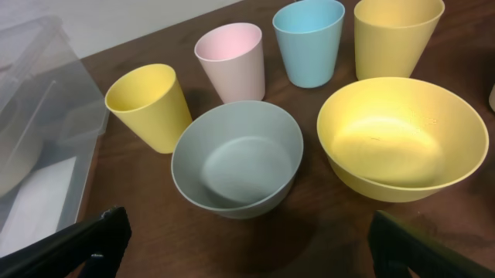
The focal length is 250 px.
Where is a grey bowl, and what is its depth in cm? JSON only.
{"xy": [237, 155], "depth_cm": 27.3}
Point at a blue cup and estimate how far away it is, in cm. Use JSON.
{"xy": [308, 20], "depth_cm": 30.1}
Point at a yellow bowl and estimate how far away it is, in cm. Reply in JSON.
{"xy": [403, 133], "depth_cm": 24.3}
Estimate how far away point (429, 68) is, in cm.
29.2
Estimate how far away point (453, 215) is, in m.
0.189
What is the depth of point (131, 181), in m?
0.284
